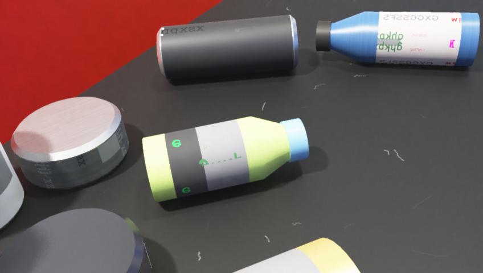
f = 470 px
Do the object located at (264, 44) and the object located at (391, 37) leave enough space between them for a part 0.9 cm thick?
yep
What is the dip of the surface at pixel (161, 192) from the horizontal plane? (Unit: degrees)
~83°
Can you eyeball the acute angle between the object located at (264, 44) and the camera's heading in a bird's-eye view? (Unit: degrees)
~87°
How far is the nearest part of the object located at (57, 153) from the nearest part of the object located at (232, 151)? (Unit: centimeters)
~3.1 cm
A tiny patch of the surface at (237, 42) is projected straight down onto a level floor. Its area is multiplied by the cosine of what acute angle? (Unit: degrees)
~55°
